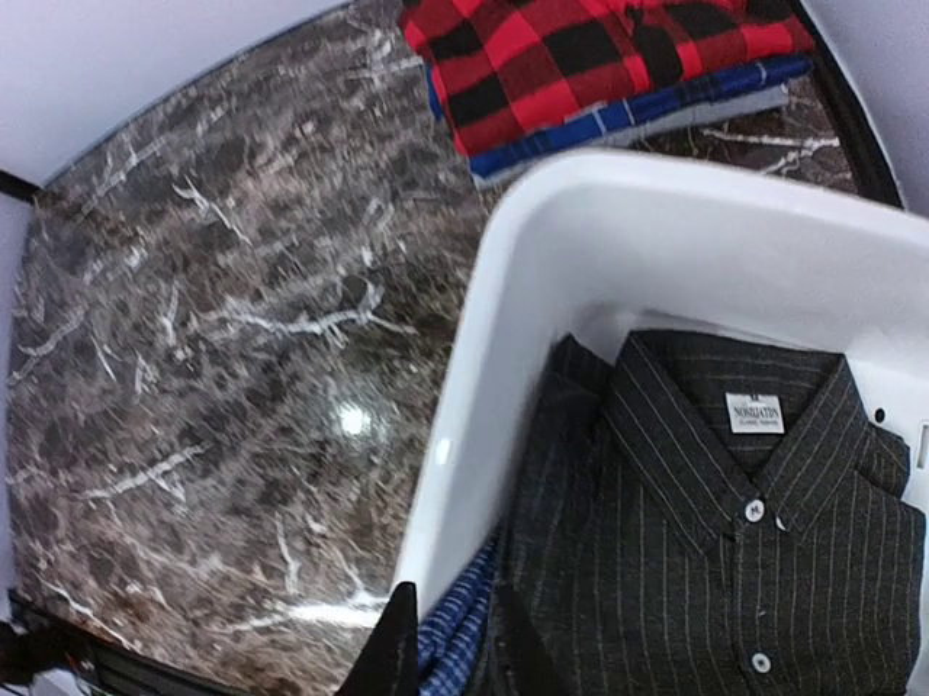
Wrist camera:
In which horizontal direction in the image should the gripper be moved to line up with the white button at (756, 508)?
right
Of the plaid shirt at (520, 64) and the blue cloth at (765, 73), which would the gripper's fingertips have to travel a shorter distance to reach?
the plaid shirt
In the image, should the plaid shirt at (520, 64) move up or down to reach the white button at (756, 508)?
down
